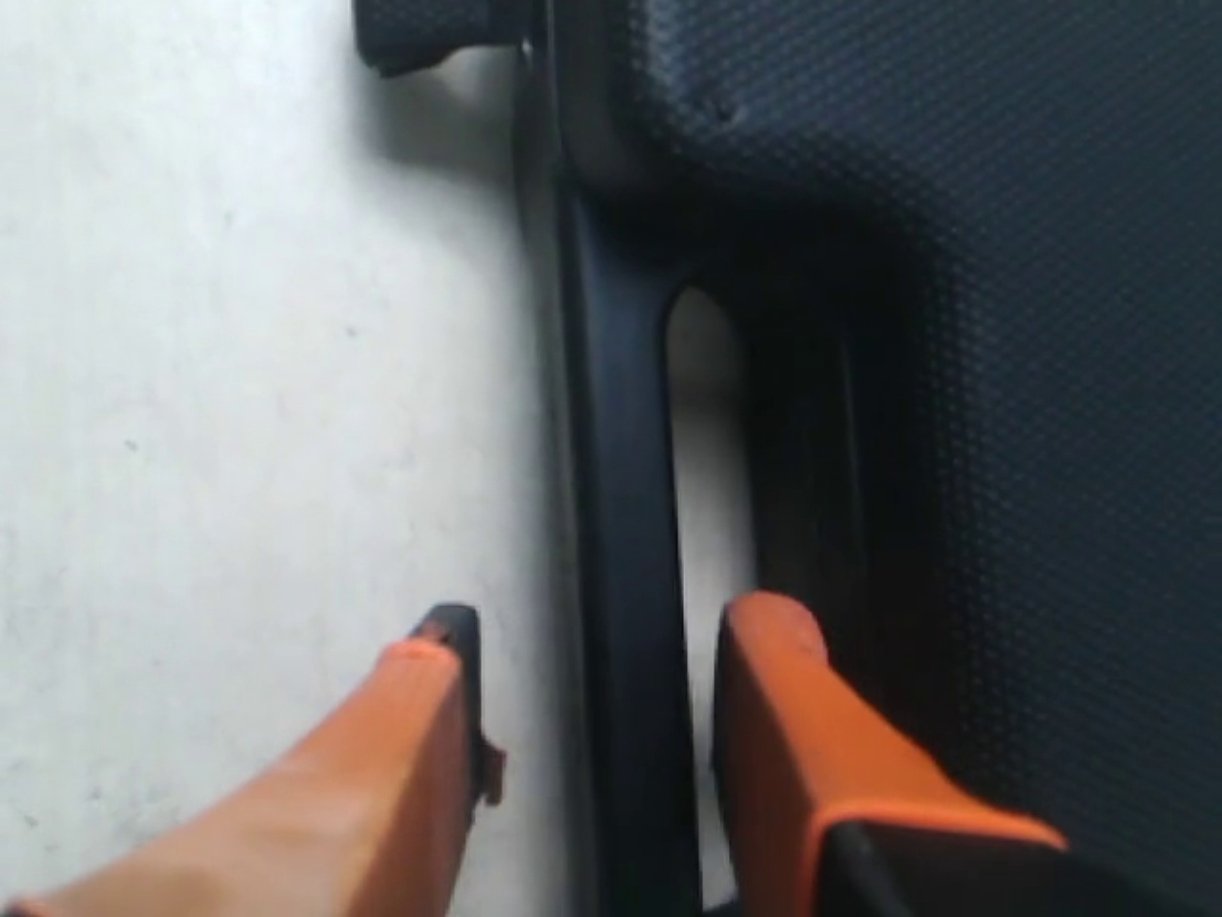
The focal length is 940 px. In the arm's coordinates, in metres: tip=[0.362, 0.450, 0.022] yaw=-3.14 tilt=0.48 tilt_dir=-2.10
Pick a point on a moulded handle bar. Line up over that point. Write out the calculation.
Moulded handle bar: at (623, 478)
Spot straight below the gripper: (603, 669)
Offset right in the image ≈ 0.000 m
Offset up in the image ≈ 0.024 m
Image right, in the arm's axes = (cos(yaw), sin(yaw)) = (cos(-3.14), sin(-3.14)) = (-1.000, -0.002)
Image up, in the arm's axes = (-sin(yaw), cos(yaw)) = (0.002, -1.000)
Move = offset right * image right + offset up * image up = 0.000 * (-1.000, -0.002) + 0.024 * (0.002, -1.000) = (0.000, -0.024) m
Target = tip + move = (0.362, 0.450) + (0.000, -0.024) = (0.362, 0.426) m
Length of the move = sqrt(0.000^2 + (-0.024)^2) = 0.024 m
Lined up before moving (within 0.02 m)? 0.024 >= 0.02, so no
